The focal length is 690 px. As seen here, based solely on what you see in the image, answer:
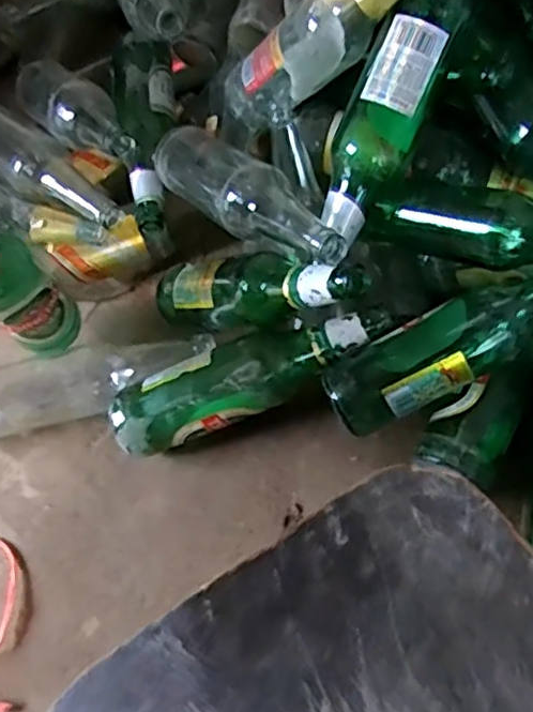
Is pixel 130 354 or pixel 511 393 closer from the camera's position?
pixel 511 393

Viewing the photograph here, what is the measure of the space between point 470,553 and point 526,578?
0.033 meters

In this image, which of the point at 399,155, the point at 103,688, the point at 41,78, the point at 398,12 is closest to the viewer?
the point at 103,688

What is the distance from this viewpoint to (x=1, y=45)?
992 mm

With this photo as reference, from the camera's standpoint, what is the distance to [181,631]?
16.12 inches

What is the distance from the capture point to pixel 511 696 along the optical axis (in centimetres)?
36.7

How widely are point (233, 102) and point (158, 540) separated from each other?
44.3 cm

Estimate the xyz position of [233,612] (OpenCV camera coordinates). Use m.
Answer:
(-0.019, 0.150, 0.407)

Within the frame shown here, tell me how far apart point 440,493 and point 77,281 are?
1.587ft

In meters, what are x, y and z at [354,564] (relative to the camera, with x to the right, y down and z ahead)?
(0.053, 0.124, 0.412)

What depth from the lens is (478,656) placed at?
37.8 centimetres

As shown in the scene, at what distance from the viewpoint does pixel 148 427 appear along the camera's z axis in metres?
0.613

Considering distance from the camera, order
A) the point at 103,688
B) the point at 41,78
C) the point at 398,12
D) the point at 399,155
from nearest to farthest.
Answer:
the point at 103,688 < the point at 398,12 < the point at 399,155 < the point at 41,78

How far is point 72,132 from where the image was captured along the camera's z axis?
698mm

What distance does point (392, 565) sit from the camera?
16.10 inches

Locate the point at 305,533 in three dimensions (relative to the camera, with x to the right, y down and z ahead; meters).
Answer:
(0.024, 0.109, 0.426)

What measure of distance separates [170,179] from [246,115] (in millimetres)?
112

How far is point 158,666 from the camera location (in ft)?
1.310

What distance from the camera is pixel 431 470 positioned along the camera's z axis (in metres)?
0.441

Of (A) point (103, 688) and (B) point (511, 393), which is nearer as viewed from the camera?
(A) point (103, 688)

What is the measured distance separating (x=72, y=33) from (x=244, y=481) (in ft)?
2.233

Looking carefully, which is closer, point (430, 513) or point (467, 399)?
point (430, 513)

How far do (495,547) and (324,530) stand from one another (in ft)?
0.332
